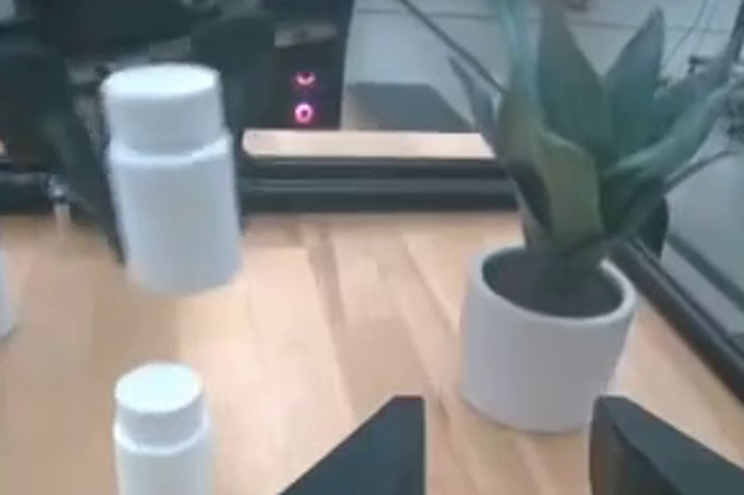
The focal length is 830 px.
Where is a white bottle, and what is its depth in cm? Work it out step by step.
Position in the image: (162, 98)
Edge pixels: (114, 187), (233, 170)
Size in pixels = √((233 - 114)² + (187 - 170)²) = 120 px
True size ≈ 3.8 cm
Depth = focal length × true size / size in pixels = 830 × 3.8 / 120 = 26.3 cm
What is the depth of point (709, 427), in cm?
49.4
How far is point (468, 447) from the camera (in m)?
0.451
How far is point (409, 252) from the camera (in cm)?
63.9
